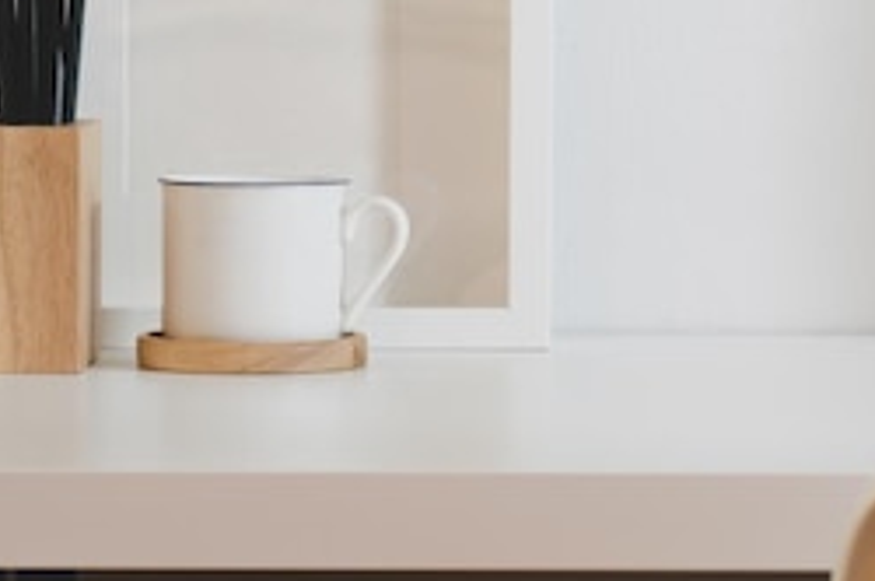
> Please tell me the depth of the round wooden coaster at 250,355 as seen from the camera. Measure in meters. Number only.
1.718
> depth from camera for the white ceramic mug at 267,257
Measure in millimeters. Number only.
1729
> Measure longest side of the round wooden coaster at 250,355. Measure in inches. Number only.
3.7
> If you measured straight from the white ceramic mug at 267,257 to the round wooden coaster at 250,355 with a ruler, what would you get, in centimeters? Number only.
4.1
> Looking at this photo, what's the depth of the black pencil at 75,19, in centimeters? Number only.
174.2
